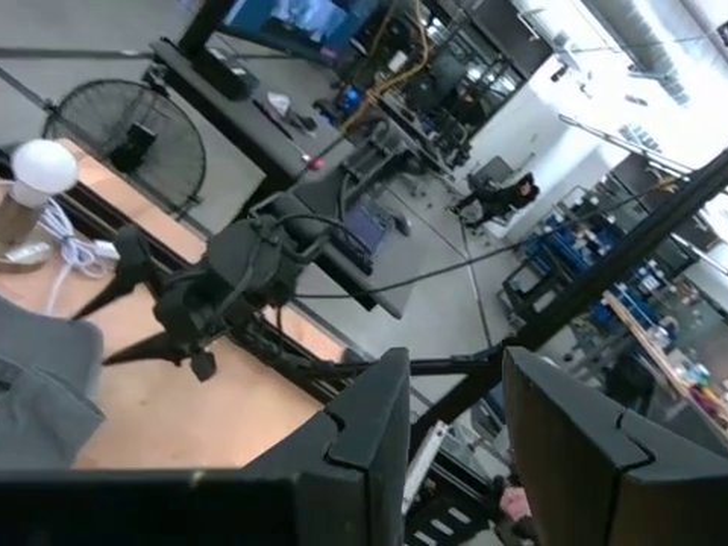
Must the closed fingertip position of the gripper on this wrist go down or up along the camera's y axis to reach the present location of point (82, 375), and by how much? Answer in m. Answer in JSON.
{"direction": "down", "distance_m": 0.081}

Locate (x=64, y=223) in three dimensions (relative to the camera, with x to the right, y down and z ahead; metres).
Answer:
(-0.394, -0.065, 0.686)

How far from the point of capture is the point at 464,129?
16.523 feet

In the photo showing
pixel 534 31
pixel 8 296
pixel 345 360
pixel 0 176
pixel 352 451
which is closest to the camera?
pixel 352 451

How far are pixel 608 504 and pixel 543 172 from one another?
5668mm

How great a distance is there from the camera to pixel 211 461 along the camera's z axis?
23.41 inches

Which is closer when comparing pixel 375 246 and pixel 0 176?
pixel 0 176

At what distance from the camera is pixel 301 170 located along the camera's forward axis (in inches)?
44.23

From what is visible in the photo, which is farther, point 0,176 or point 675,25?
point 675,25

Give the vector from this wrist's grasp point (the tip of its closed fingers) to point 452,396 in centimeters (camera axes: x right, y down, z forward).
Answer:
(12.6, 18.2, 68.5)

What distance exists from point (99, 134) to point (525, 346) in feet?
5.904

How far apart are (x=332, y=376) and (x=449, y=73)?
4774 millimetres

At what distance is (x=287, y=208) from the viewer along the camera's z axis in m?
0.551

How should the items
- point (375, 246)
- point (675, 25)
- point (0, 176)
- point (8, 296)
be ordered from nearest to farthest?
1. point (8, 296)
2. point (0, 176)
3. point (375, 246)
4. point (675, 25)

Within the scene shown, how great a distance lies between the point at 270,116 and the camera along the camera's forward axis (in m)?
1.236

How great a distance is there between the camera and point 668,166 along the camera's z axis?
4631mm

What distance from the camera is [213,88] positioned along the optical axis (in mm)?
1117

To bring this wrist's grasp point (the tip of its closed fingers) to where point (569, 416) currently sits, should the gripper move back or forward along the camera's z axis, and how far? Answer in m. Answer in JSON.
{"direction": "back", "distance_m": 0.038}

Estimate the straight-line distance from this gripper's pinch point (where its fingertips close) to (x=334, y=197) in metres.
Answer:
0.493

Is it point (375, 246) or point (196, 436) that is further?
point (375, 246)

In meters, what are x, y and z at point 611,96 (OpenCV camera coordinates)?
(2.595, -1.851, 4.916)

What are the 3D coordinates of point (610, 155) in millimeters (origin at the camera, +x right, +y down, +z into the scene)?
(2633, -1257, 5022)

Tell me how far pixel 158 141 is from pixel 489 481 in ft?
5.736

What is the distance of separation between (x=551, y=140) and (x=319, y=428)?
5670 millimetres

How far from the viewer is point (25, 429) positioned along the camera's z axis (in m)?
0.466

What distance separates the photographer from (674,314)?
16.252 ft

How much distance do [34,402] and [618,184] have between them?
5448mm
